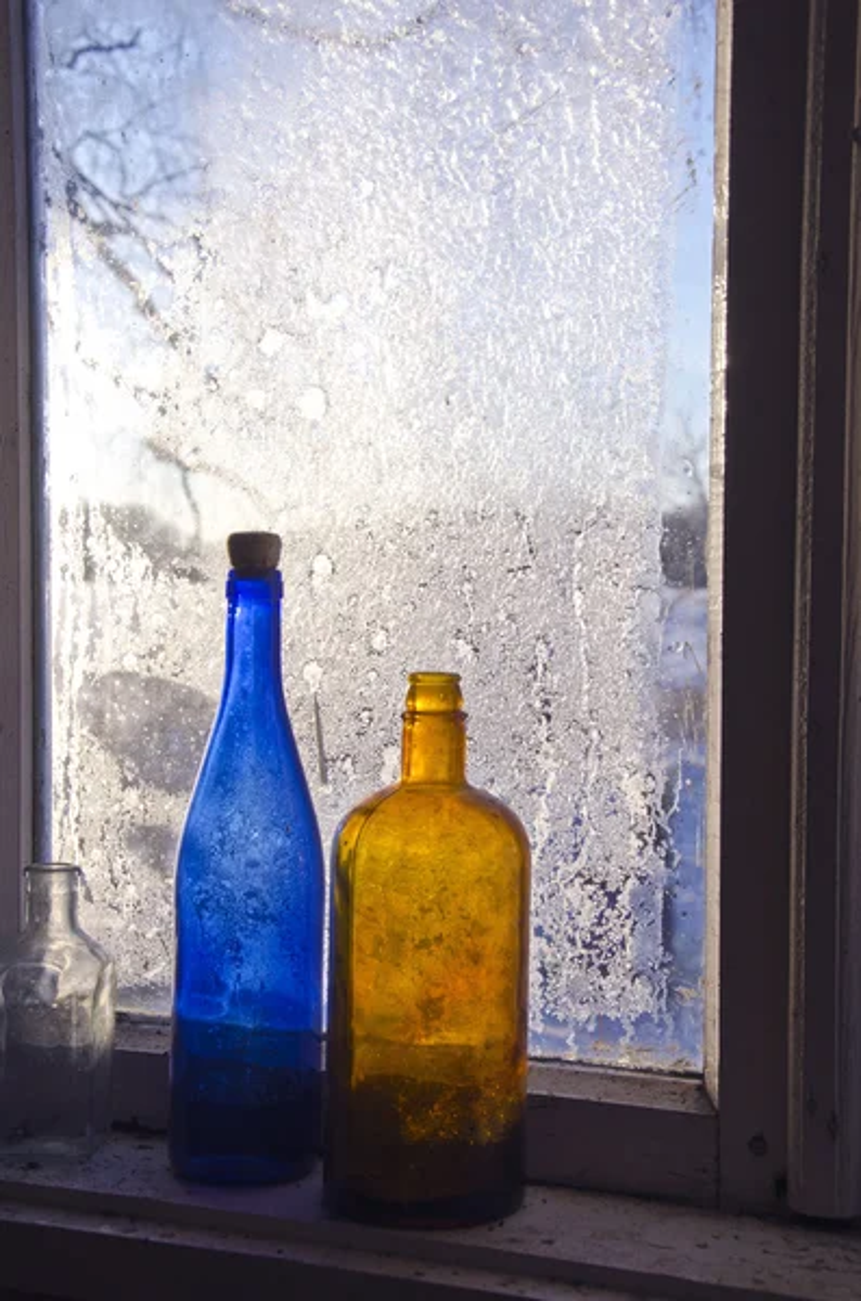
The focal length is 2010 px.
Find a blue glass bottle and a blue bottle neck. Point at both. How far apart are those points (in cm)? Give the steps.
Blue glass bottle: at (248, 918), depth ≈ 99.3 cm
Blue bottle neck: at (254, 640), depth ≈ 99.5 cm
Difference across the image ≈ 13.7 cm
Depth difference = 99.5 - 99.3 = 0.2 cm
Distance = √(difference across the image² + depth difference²) = √(13.7² + 0.2²) = 13.7 cm
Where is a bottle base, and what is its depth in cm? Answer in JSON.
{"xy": [426, 1211], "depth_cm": 93.5}
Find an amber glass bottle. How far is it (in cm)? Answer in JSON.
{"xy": [430, 989], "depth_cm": 94.6}
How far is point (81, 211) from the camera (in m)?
1.11
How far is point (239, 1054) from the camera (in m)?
0.99
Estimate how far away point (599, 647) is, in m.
1.02
